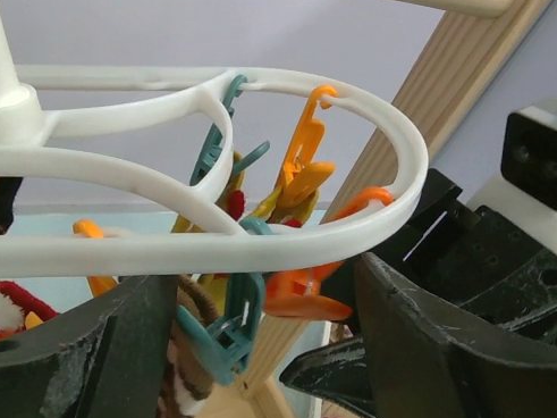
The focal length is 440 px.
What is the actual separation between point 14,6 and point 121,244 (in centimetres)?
50.4

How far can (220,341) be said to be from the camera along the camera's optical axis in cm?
14.4

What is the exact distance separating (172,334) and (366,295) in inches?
2.51

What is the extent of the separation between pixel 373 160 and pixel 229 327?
0.25 metres

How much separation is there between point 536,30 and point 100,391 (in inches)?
36.82

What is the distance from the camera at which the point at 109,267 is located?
0.396 ft

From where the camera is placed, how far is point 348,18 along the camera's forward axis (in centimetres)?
66.4

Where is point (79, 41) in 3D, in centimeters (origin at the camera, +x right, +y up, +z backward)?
(-24.5, 20.7, -54.0)

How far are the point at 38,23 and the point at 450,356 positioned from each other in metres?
0.58

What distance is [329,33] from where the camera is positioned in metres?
0.67

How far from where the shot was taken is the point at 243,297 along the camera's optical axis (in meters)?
0.14

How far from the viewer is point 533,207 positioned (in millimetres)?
220

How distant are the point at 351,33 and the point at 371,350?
25.41 inches

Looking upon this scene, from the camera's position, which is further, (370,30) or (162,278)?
(370,30)

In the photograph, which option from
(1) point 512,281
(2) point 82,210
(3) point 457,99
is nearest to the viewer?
(1) point 512,281

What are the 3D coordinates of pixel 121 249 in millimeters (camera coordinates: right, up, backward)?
(-43, -11, -120)

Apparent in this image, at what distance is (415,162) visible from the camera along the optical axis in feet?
0.53

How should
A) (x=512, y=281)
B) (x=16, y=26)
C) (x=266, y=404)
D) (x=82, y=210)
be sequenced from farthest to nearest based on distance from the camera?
1. (x=82, y=210)
2. (x=266, y=404)
3. (x=16, y=26)
4. (x=512, y=281)

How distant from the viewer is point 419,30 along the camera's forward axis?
734mm

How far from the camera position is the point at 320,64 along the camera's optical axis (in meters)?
0.71

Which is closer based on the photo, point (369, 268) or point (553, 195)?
point (369, 268)

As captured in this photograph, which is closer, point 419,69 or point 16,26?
point 419,69

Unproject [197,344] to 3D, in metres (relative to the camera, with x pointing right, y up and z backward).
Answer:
(-0.026, -0.044, -0.143)
